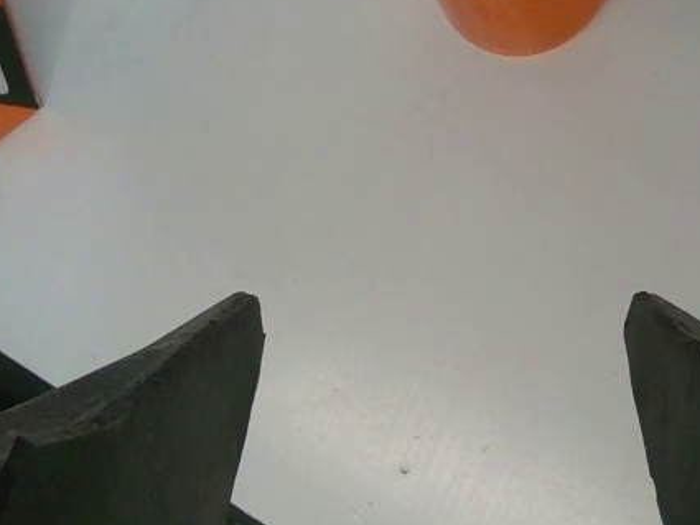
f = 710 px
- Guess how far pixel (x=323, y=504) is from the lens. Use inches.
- 15.7 in.
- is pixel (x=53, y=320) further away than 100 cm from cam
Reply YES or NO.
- NO.
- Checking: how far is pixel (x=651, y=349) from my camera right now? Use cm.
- 12.5 cm.
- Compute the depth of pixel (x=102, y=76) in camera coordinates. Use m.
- 0.462 m.
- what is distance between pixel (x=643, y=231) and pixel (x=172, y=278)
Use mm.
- 271 mm.
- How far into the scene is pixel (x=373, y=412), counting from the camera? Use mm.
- 383 mm.
